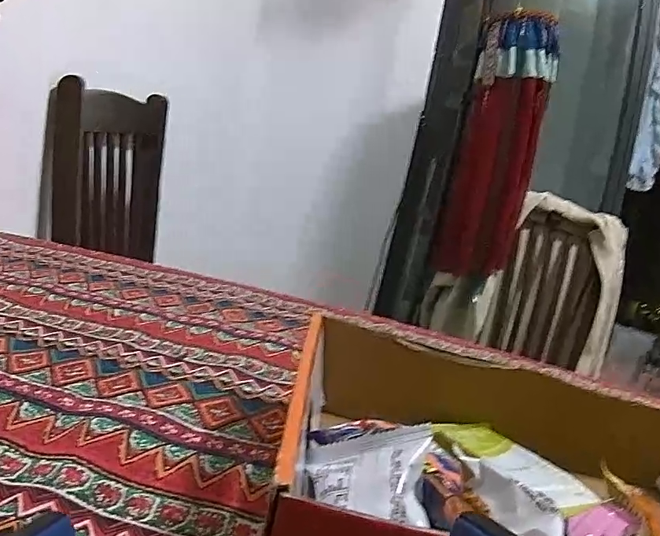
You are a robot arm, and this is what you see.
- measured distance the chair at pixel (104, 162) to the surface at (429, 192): 106 centimeters
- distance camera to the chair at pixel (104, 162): 97 centimeters
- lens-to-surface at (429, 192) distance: 178 centimeters
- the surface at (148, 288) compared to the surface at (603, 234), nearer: the surface at (148, 288)
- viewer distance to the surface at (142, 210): 116 centimeters
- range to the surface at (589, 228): 164 centimeters
